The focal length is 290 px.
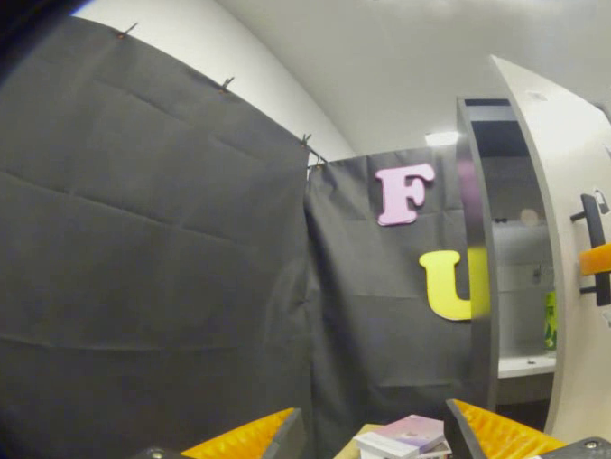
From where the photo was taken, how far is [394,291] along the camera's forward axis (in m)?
1.058

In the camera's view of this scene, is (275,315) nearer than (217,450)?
No

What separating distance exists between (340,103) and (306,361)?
8.805ft

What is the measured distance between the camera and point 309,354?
1.078m

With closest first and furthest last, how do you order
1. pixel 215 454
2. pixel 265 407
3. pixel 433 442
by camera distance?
1. pixel 215 454
2. pixel 433 442
3. pixel 265 407

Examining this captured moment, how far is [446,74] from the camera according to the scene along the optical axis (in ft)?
6.728

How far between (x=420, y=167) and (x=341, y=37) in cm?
155.3

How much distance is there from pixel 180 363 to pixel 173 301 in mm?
203

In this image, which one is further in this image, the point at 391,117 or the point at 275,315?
the point at 391,117

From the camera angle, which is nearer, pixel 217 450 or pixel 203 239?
pixel 217 450

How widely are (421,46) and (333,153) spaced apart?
146.6 cm

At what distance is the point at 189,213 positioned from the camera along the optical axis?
86.8 cm

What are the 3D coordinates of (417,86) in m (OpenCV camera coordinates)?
(0.968, -1.592, 2.301)

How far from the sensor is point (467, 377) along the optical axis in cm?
76.7

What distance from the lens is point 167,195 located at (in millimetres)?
805

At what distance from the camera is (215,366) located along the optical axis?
77.6cm

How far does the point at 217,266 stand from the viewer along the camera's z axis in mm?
917

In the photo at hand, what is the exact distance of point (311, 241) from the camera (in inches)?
52.13

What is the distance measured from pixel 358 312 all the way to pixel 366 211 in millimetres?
524

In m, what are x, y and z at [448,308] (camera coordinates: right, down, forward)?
(0.524, 0.333, 0.941)

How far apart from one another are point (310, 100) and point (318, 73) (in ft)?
1.064

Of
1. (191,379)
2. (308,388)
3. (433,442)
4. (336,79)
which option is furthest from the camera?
(336,79)

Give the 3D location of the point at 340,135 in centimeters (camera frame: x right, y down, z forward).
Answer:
(35.4, -120.7, 310.7)
